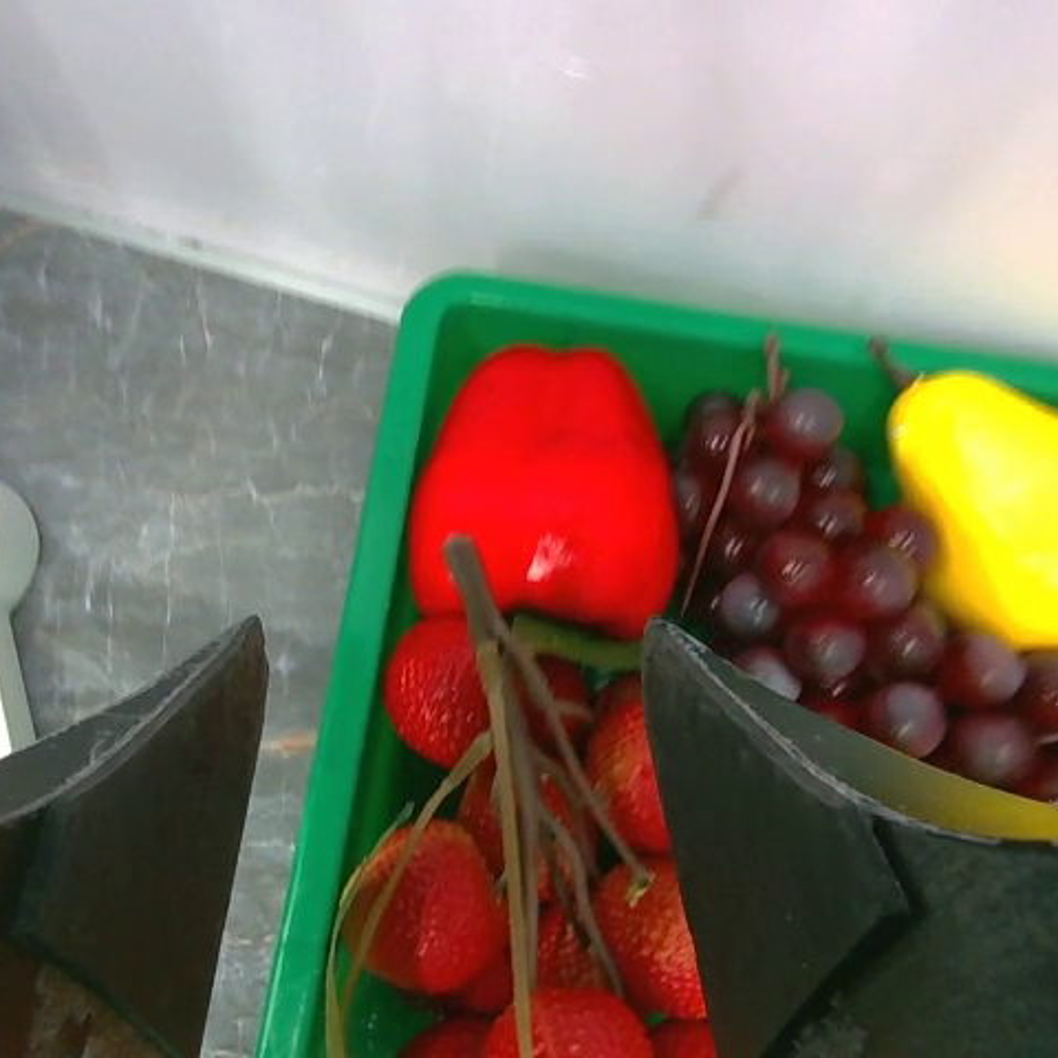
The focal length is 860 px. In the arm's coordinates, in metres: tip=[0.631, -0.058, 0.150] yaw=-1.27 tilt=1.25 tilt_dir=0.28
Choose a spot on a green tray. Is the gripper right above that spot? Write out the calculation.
Green tray: pixel (353, 706)
Spot straight below the gripper: (436, 715)
Error right in the picture ≈ -0.020 m
Error up in the picture ≈ 0.003 m
Picture right, in the arm's axes = (cos(yaw), sin(yaw)) = (cos(-1.27), sin(-1.27)) = (0.296, -0.955)
Picture up, in the arm's axes = (-sin(yaw), cos(yaw)) = (0.955, 0.296)
Move = error right × picture right + error up × picture up = -0.020 × (0.296, -0.955) + 0.003 × (0.955, 0.296) = (-0.003, 0.020) m
Target = tip + move = (0.631, -0.058) + (-0.003, 0.020) = (0.628, -0.038) m
Length of the move = √((-0.003)² + 0.020²) = 0.02022 m
Lined up (within 0.02 m)? 0.02022 ≥ 0.02, so no
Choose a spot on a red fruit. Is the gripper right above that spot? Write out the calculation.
Red fruit: pixel (545, 497)
Spot straight below the gripper: (436, 715)
Error right in the picture ≈ 0.027 m
Error up in the picture ≈ 0.054 m
Picture right, in the arm's axes = (cos(yaw), sin(yaw)) = (cos(-1.27), sin(-1.27)) = (0.296, -0.955)
Picture up, in the arm's axes = (-sin(yaw), cos(yaw)) = (0.955, 0.296)
Move = error right × picture right + error up × picture up = 0.027 × (0.296, -0.955) + 0.054 × (0.955, 0.296) = (0.060, -0.010) m
Target = tip + move = (0.631, -0.058) + (0.060, -0.010) = (0.691, -0.068) m
Length of the move = √(0.060² + (-0.010)²) = 0.061 m
Lined up (within 0.02 m)? 0.061 ≥ 0.02, so no
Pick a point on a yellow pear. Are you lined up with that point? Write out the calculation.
Yellow pear: pixel (1030, 519)
Spot straight below the gripper: (436, 715)
Error right in the picture ≈ 0.161 m
Error up in the picture ≈ 0.053 m
Picture right, in the arm's axes = (cos(yaw), sin(yaw)) = (cos(-1.27), sin(-1.27)) = (0.296, -0.955)
Picture up, in the arm's axes = (-sin(yaw), cos(yaw)) = (0.955, 0.296)
Move = error right × picture right + error up × picture up = 0.161 × (0.296, -0.955) + 0.053 × (0.955, 0.296) = (0.098, -0.138) m
Target = tip + move = (0.631, -0.058) + (0.098, -0.138) = (0.729, -0.196) m
Length of the move = √(0.098² + (-0.138)²) = 0.169 m
Lined up (within 0.02 m)? 0.169 ≥ 0.02, so no
